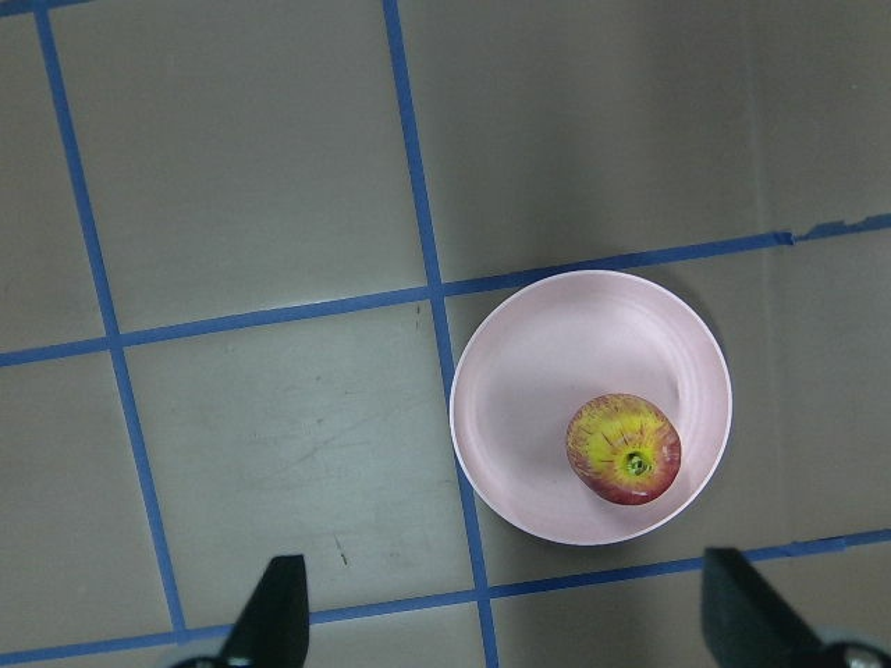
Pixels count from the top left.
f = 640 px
Of the apple and the bowl @ x=577, y=337, which is smaller once you account for perspective? apple
Toward the apple @ x=623, y=444, how far does the bowl @ x=577, y=337 need to go in each camera direction: left/right, up/down, forward/back? Report lengths in meters. right 0.018, then down 0.068, then back 0.060
